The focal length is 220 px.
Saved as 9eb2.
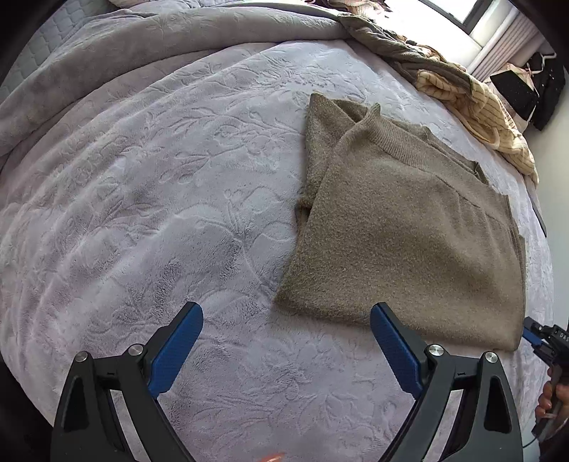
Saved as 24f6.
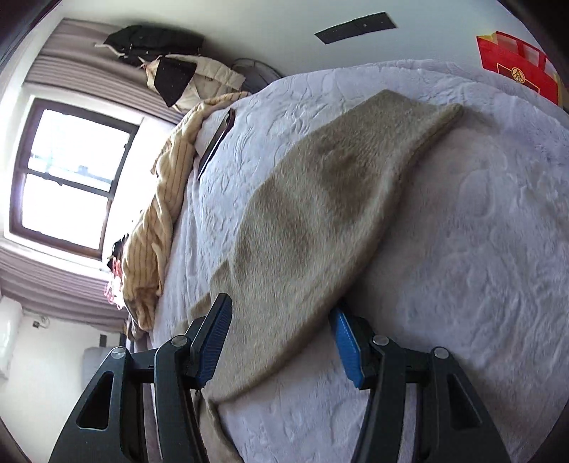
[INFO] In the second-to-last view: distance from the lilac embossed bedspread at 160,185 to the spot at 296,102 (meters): 0.191
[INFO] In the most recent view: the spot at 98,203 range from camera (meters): 1.552
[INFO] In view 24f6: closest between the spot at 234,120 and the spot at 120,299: spot at 234,120
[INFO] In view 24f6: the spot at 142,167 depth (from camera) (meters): 1.594
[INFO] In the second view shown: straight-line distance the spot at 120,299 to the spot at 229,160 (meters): 1.409
